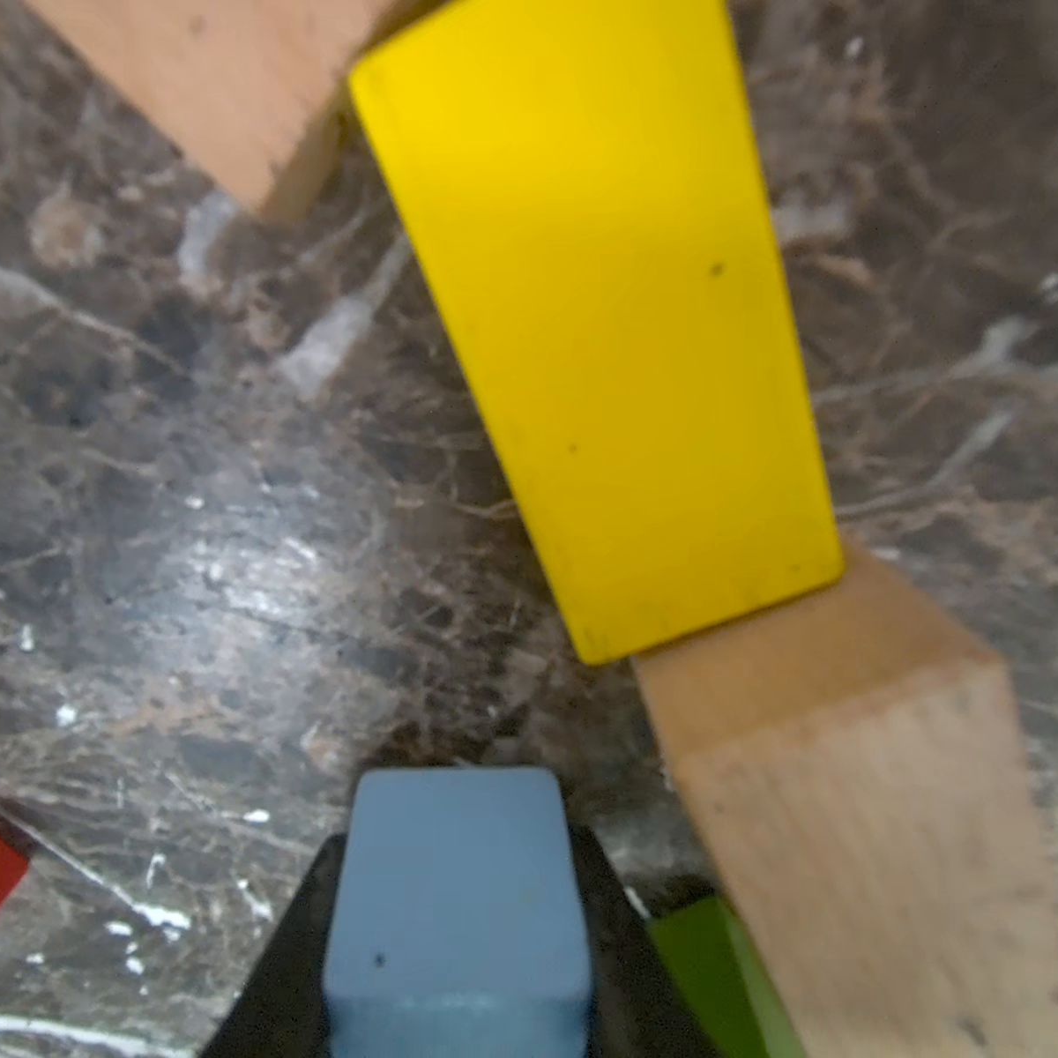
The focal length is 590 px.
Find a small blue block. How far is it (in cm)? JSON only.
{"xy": [458, 949], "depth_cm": 7.3}
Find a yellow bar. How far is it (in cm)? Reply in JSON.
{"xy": [558, 119], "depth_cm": 4.9}
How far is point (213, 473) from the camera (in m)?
0.079
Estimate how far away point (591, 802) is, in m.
0.097
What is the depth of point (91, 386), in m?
0.075
